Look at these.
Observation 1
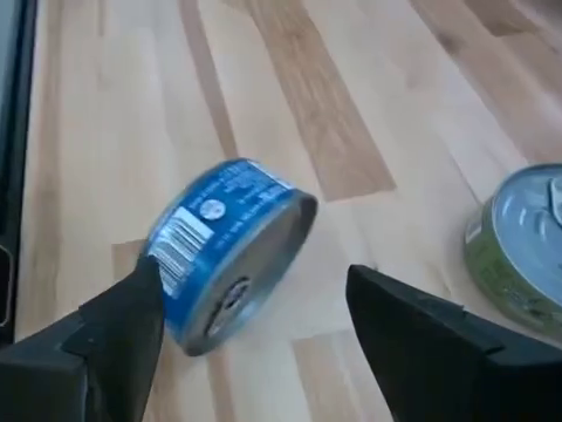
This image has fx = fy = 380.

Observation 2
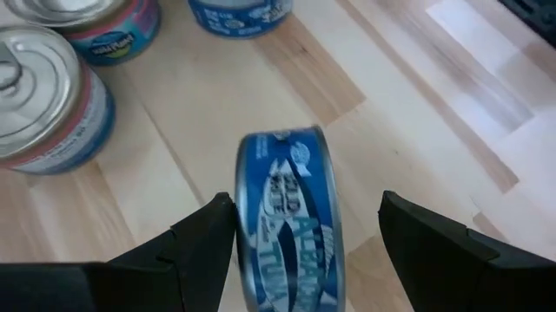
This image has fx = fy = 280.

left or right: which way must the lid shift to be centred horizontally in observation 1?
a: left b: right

a

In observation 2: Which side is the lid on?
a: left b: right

a

